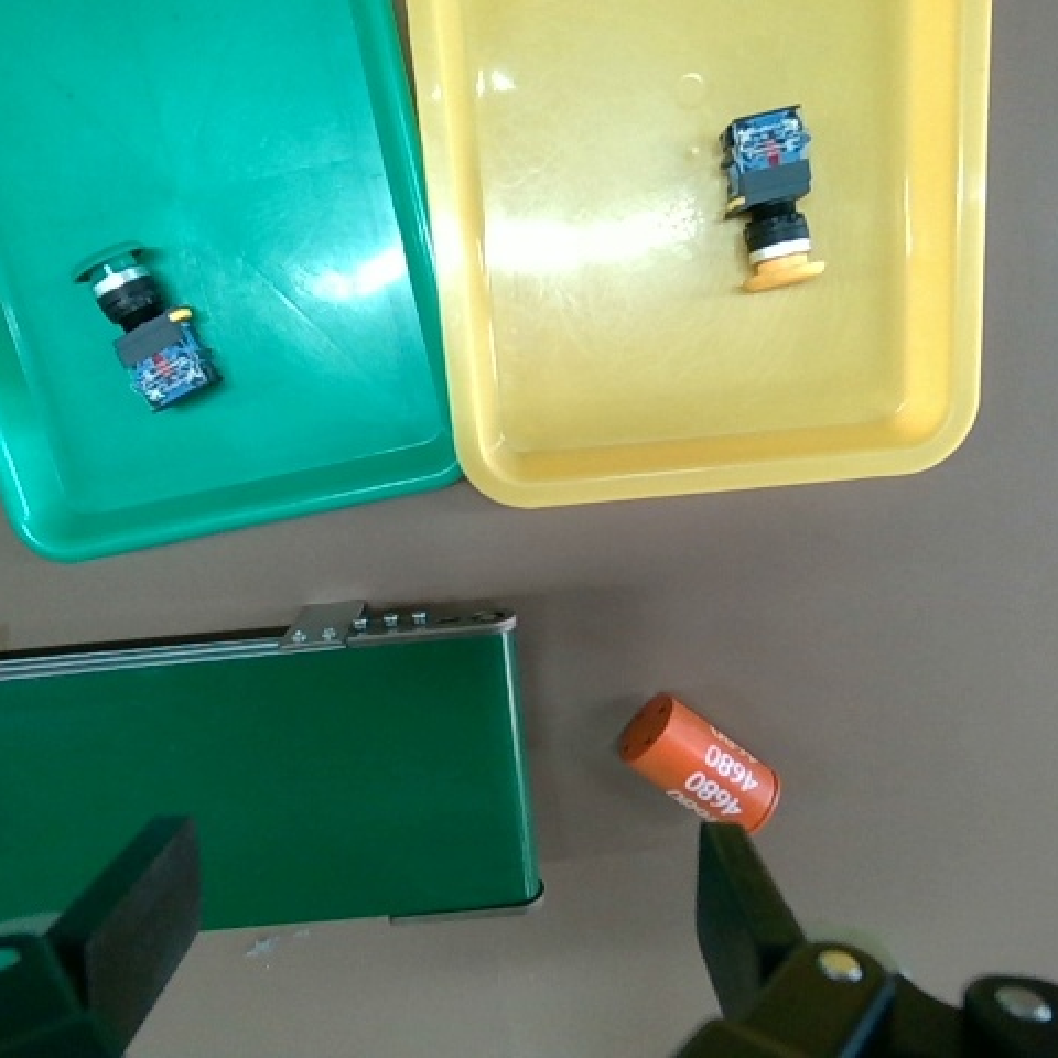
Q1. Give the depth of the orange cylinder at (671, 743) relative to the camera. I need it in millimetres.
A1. Maybe 456 mm.

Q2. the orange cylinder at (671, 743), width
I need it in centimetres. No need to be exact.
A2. Best guess: 4 cm.

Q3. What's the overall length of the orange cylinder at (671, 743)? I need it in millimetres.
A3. 89 mm.

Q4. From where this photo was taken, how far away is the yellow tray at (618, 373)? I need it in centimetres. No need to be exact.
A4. About 45 cm from the camera.

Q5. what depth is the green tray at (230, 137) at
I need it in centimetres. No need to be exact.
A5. Around 42 cm.

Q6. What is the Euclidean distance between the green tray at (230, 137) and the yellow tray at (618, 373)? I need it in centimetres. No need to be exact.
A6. 23 cm

